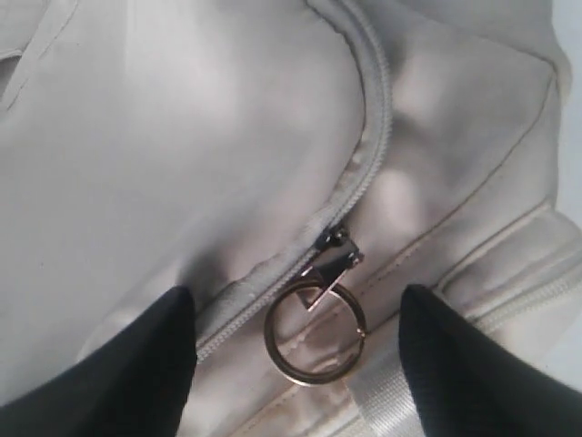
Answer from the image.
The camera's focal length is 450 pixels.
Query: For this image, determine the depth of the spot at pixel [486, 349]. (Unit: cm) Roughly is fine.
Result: approx. 8 centimeters
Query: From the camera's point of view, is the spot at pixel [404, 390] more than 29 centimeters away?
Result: no
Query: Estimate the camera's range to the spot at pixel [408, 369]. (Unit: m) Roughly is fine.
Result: approx. 0.11 meters
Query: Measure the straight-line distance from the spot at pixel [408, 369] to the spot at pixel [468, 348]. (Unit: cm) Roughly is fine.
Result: approx. 3 centimeters
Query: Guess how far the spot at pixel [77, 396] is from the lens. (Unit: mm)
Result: approx. 69 millimeters
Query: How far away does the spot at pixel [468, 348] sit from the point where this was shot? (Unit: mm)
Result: approx. 84 millimeters
